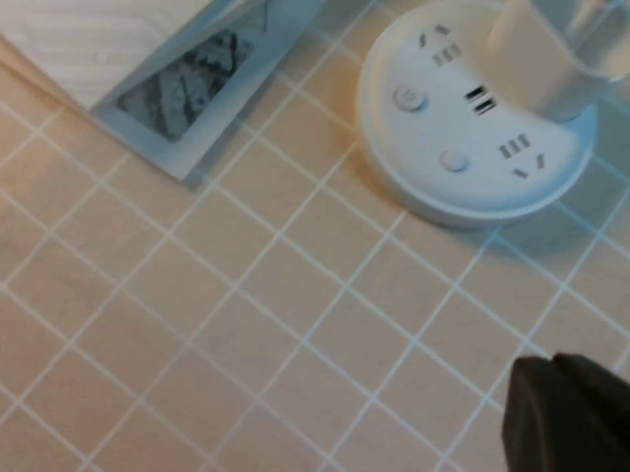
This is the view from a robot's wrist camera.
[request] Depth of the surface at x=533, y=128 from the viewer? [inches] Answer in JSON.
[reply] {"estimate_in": 12.7}
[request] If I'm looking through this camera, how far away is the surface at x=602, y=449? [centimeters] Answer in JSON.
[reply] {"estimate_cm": 8.5}
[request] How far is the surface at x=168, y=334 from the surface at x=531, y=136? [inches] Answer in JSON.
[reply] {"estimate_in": 8.8}
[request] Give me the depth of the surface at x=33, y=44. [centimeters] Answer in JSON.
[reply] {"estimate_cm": 31.2}
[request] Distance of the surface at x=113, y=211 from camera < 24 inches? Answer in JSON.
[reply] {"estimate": true}
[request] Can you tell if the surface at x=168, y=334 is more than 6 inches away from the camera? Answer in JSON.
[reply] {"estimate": true}
